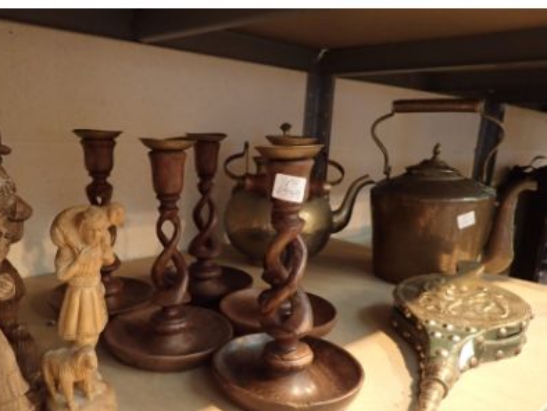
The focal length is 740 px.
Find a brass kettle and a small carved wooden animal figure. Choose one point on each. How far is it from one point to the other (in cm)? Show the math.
Brass kettle: at (439, 210), depth: about 116.7 cm
Small carved wooden animal figure: at (70, 372), depth: about 77.0 cm
Gap across the image: about 53.3 cm
Depth gap = 116.7 - 77.0 = 39.7 cm
Total distance = sqrt(gap across the image^2 + depth gap^2) = sqrt(53.3^2 + 39.7^2) = 66.5 cm
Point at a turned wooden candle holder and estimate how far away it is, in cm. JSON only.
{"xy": [283, 339], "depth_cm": 85.5}
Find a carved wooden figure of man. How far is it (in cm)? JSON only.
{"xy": [79, 320], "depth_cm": 77.6}
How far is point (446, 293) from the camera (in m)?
1.058
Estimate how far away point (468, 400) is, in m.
0.875
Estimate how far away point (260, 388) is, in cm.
83.3
